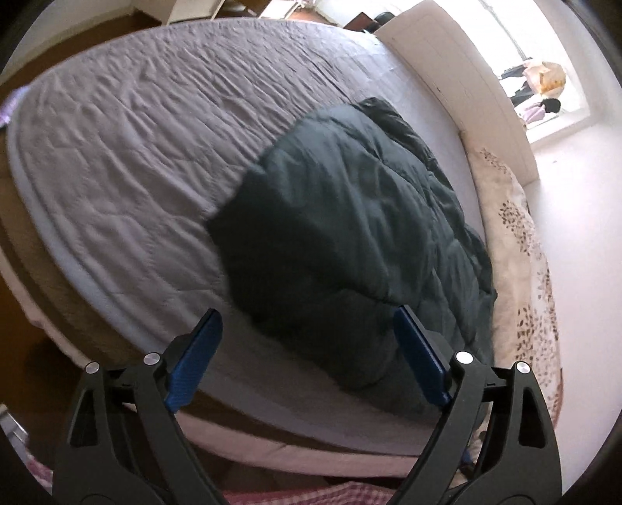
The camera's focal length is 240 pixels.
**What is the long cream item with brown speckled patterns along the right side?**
It appears to be a piece of patterned fabric, such as a curtain or a cover.

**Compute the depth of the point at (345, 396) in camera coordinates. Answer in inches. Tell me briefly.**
The camera depth at the point at (345, 396) is 7 inches.

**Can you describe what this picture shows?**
A black gripper reaches over a bed with a light grey quilted cover, where a dark, puffy quilted item lies near a bright window.

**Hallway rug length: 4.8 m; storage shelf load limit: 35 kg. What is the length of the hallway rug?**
The hallway rug is 4.8 m long.

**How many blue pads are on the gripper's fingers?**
There are two blue pads, one on each finger.

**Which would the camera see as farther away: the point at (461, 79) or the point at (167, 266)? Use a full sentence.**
Comparing how far the point at (461, 79) and the point at (167, 266) are from the camera, the farther is the point at (461, 79).

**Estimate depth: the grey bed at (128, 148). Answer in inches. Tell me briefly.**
The grey bed at (128, 148) sits 5 inches from the camera.

